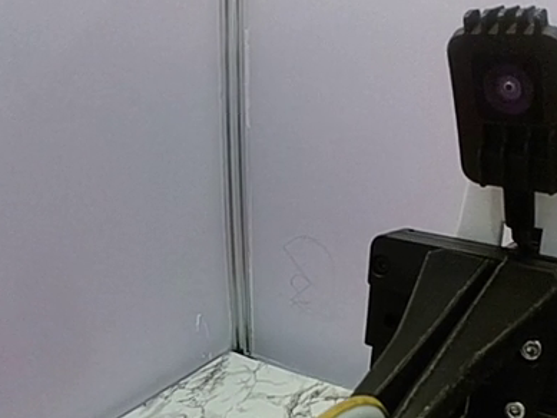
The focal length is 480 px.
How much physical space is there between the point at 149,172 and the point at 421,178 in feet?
1.421

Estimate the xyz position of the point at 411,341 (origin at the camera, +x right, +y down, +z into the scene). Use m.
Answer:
(0.033, 0.033, 0.115)

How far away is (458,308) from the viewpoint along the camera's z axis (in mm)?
125

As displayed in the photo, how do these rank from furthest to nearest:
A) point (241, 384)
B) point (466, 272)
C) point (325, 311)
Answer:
point (325, 311) > point (241, 384) > point (466, 272)

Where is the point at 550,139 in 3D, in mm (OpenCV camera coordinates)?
(78, -22, 123)

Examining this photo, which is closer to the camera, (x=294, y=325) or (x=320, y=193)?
(x=320, y=193)

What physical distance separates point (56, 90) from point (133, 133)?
0.153 m

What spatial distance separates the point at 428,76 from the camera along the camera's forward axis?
0.689 m

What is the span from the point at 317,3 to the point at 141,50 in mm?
302

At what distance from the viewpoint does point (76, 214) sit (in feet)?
2.176

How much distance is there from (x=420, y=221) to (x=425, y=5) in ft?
1.107

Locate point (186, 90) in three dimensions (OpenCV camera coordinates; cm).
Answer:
(-15.9, -20.7, 81.9)

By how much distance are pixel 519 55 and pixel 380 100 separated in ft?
2.122

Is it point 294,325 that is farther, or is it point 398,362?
point 294,325

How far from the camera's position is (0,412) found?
55.9 cm

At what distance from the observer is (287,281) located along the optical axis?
920mm

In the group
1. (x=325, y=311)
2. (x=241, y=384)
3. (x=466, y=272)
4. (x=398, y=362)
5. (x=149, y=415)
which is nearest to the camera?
(x=398, y=362)

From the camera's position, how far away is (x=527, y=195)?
144 millimetres

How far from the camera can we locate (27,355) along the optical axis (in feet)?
1.971

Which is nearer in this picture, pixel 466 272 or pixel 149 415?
pixel 466 272

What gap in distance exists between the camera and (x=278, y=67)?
844 mm

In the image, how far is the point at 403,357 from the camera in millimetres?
110

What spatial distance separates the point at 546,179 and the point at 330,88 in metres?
0.693
